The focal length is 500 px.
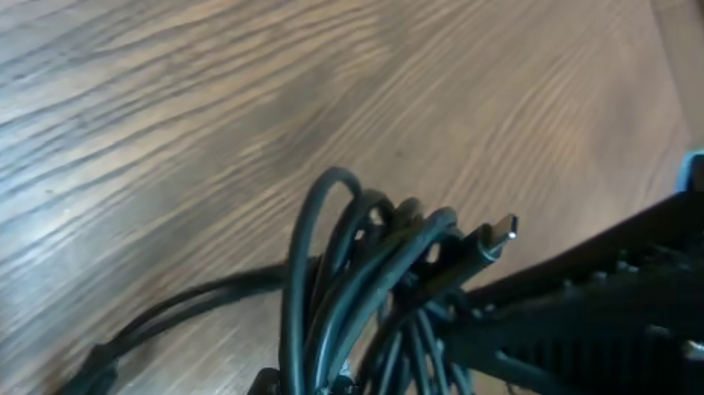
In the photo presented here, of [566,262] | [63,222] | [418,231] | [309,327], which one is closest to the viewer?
[309,327]

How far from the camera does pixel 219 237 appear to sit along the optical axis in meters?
0.223

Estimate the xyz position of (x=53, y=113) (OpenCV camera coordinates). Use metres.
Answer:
(-0.114, -0.032, 0.181)

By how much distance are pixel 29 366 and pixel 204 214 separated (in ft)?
0.295

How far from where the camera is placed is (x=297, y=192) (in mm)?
257

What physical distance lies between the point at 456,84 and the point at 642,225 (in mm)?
237

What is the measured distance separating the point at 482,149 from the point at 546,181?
9.8 cm

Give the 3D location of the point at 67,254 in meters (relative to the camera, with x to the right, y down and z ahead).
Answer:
(-0.108, 0.021, 0.178)

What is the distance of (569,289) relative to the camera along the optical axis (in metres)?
0.145

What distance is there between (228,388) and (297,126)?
5.30 inches

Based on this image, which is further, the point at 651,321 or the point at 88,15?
the point at 88,15

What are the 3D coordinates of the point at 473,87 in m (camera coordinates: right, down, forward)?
(0.090, -0.082, 0.383)

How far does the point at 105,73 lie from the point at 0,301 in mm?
96

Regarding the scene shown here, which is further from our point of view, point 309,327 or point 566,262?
point 566,262

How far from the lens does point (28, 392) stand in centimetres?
16.3

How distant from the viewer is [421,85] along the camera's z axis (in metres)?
0.339

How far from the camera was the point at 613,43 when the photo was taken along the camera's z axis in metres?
0.595

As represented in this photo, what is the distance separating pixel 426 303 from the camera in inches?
5.94

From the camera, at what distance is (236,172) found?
9.17 inches

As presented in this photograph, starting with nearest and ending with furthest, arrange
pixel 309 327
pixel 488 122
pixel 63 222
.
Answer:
pixel 309 327 < pixel 63 222 < pixel 488 122

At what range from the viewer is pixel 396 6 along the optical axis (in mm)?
331

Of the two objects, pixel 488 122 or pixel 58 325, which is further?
pixel 488 122

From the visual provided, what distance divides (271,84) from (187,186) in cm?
7.3
